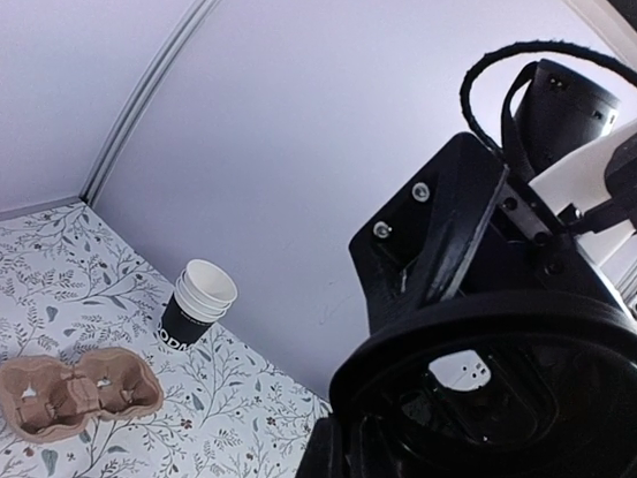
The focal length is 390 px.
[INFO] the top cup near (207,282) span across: 85 millimetres
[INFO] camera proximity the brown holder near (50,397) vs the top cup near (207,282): the brown holder
